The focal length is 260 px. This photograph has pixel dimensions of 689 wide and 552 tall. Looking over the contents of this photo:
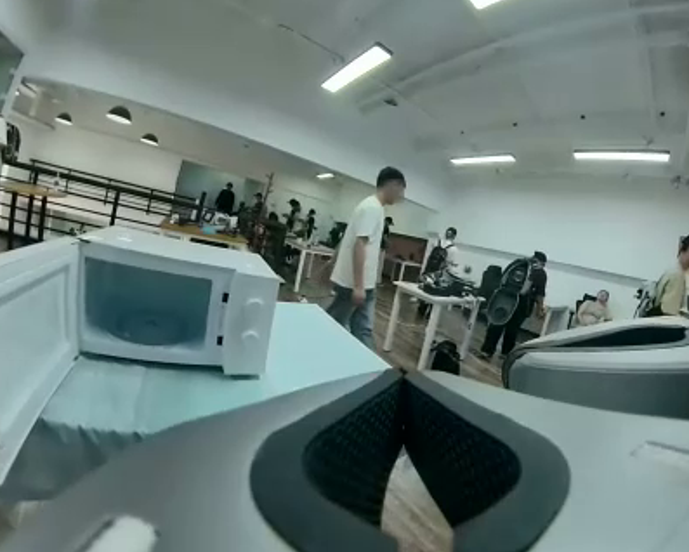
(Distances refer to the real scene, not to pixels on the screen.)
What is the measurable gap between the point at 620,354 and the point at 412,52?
12.447 ft

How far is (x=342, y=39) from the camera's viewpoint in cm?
264.3

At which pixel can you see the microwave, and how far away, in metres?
(176, 306), 0.691 metres

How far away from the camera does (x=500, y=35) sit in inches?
67.34

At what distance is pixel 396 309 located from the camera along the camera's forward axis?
264.2cm

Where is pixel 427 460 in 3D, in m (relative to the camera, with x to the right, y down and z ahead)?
(0.028, 0.072, 0.088)

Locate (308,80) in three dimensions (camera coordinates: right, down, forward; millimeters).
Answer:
(-725, -3090, 3611)

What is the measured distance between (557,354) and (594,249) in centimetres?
499.8

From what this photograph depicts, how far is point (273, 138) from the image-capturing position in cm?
376.9

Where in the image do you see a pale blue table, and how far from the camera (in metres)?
(214,401), 0.513 metres

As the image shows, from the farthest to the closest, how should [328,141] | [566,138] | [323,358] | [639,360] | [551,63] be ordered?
[328,141]
[566,138]
[551,63]
[323,358]
[639,360]

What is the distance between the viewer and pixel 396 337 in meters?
3.122

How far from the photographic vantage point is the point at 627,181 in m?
2.540

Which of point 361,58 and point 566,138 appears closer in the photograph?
point 361,58

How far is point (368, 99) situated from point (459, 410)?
4.921 m

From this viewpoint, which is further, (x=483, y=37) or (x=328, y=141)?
(x=328, y=141)

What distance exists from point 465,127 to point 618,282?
3.698m

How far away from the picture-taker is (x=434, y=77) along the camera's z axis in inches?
110.01

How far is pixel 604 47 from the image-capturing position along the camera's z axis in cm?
111.3
